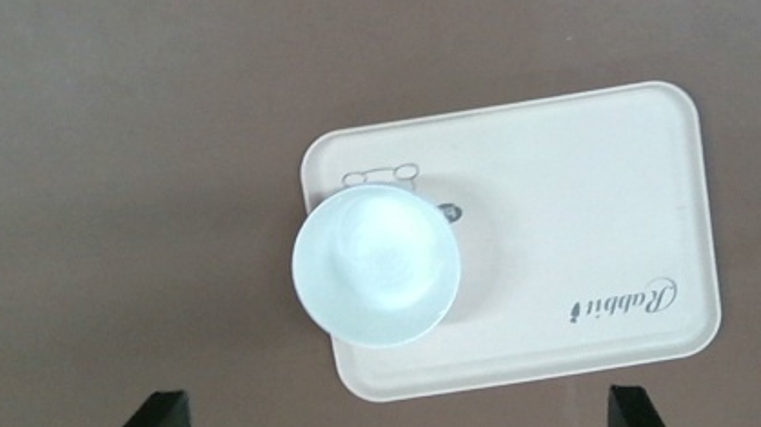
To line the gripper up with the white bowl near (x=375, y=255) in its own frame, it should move 4.5 cm left and 6.2 cm down.
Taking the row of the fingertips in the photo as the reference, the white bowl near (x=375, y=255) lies above it.
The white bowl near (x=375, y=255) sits 37.6 cm from the gripper's fingertips.
